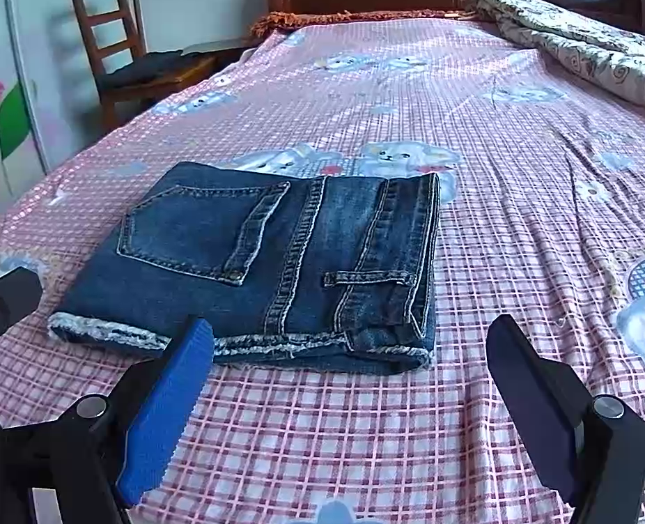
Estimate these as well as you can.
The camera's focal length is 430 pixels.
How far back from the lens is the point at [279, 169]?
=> 19.4 in
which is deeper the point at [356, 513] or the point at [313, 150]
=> the point at [313, 150]
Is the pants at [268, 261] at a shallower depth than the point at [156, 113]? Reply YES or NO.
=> YES
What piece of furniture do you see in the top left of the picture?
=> A wooden chair
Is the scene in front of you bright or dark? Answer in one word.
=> Bright
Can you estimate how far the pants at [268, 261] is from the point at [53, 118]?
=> 64.0 in
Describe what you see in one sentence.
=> A folded blue denim garment with a frayed edge lies on a bed with a checked sheet between two gripper fingers, with a wooden chair in the background.
